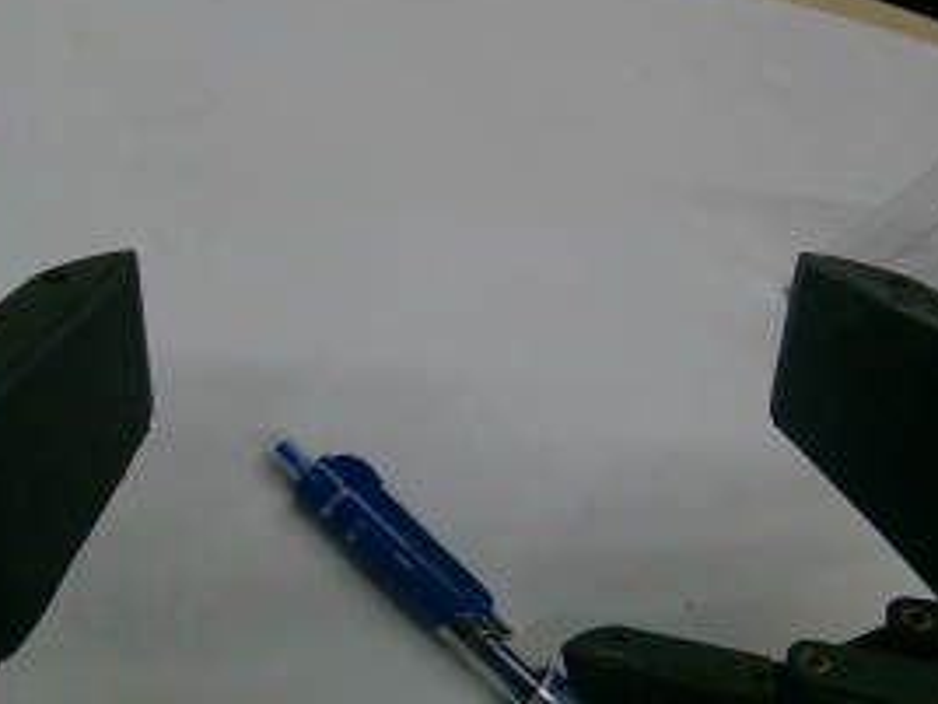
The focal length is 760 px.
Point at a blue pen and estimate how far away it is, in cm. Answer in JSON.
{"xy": [344, 495], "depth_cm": 17.3}
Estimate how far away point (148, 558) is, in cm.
15.4
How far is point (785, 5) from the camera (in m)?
0.473
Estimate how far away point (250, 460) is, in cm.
17.5
